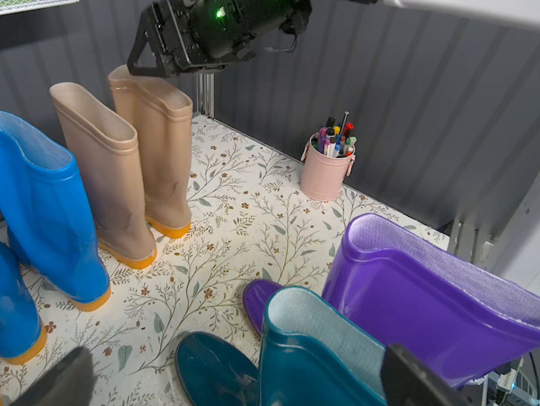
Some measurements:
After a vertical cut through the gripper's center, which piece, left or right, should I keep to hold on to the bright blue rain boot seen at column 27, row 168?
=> Left
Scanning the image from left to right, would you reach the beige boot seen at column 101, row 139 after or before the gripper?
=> Before
